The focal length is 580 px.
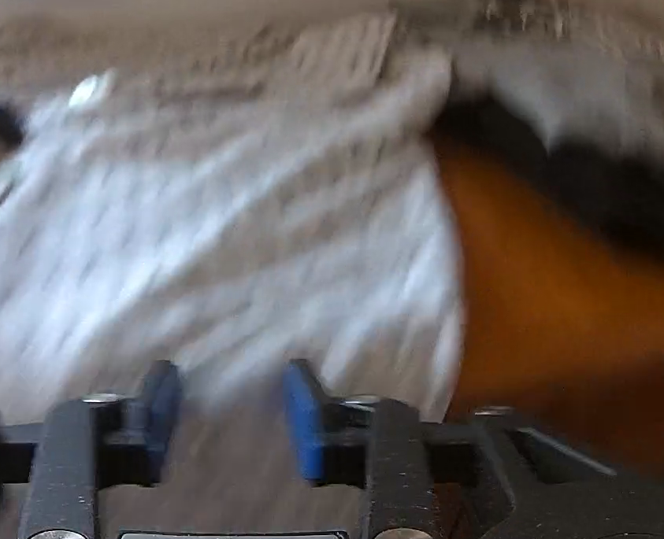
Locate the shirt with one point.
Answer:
(142,243)

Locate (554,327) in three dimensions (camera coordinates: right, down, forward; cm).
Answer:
(8.4, 2.2, 21.2)

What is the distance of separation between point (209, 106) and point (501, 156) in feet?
0.574

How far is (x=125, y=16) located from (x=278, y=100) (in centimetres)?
21.4

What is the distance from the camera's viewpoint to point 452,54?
0.373 metres

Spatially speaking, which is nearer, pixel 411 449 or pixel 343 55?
pixel 411 449

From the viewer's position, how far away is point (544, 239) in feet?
0.851

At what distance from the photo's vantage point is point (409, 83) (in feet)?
1.149

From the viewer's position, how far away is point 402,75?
0.379 meters

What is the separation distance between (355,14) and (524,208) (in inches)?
12.39

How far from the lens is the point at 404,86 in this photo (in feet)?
1.152

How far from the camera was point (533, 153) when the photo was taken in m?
0.278

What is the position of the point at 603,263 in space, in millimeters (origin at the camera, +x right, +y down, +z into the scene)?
(121, -1, 243)

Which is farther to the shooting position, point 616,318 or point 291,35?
point 291,35

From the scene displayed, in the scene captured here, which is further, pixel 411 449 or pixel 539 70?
pixel 539 70

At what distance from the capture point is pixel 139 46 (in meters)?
0.449

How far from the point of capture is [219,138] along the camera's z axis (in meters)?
0.309

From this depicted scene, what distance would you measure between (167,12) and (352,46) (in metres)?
0.187
